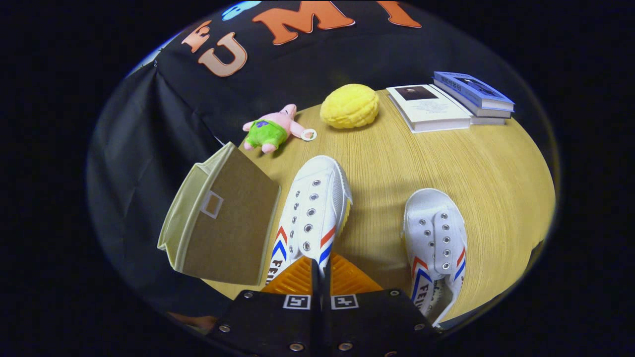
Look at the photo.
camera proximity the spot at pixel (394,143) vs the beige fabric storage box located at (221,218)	beige fabric storage box located at (221,218)
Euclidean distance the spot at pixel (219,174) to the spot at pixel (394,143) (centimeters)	33.9
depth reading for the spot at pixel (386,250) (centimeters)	20.3
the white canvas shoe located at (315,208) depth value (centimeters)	14.7
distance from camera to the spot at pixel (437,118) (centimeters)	26.6
